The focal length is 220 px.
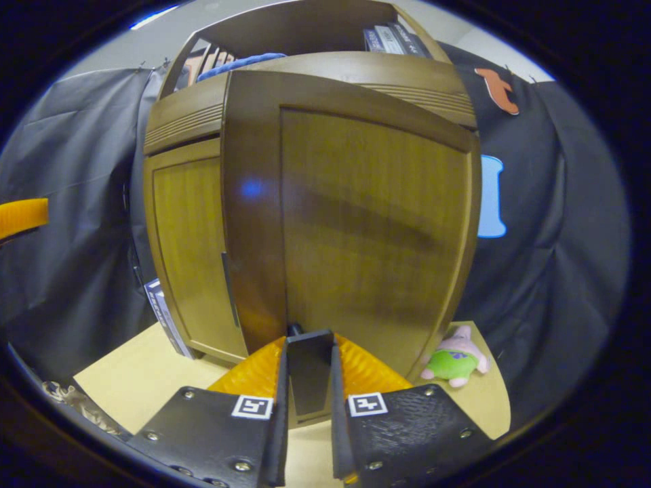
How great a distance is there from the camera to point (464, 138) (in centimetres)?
14.7

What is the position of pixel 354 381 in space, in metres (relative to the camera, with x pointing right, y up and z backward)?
(0.015, -0.072, -0.083)

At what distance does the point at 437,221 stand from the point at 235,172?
0.497ft

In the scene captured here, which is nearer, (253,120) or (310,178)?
(253,120)

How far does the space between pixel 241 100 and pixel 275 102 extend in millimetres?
20

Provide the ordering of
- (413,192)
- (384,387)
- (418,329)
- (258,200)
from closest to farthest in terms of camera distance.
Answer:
1. (384,387)
2. (258,200)
3. (413,192)
4. (418,329)

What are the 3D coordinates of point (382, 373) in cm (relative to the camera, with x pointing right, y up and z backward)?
(3.0, -7.2, -8.8)

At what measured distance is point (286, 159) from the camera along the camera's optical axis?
11.6cm

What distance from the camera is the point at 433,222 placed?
162mm

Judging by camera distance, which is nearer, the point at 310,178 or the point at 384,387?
the point at 384,387

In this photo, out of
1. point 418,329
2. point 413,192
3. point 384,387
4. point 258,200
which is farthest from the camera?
point 418,329

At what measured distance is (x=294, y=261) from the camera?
5.42 inches

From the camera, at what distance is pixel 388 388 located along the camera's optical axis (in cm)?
7.4

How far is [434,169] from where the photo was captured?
150mm

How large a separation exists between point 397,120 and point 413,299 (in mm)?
164

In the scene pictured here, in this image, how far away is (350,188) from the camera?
13.7 cm

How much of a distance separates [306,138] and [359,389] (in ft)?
0.50

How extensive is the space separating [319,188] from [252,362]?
121 mm

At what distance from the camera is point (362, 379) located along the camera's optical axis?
0.08 metres

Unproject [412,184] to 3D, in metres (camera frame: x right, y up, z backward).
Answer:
(0.065, 0.050, -0.149)

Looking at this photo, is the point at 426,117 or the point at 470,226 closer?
the point at 426,117

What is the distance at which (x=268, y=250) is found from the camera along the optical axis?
0.12 m

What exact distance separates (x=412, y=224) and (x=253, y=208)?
115mm
